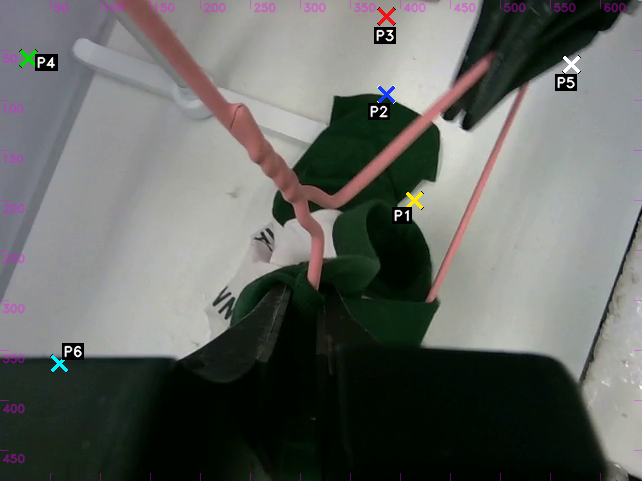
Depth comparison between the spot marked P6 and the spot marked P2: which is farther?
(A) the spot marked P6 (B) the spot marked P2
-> (B)
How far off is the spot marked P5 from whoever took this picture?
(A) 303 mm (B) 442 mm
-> (B)
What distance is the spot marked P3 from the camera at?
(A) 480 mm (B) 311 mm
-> (A)
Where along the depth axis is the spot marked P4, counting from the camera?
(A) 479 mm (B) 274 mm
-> (A)
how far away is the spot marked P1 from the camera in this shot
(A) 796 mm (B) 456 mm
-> (B)
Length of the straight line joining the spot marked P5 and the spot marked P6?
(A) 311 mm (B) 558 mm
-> (B)
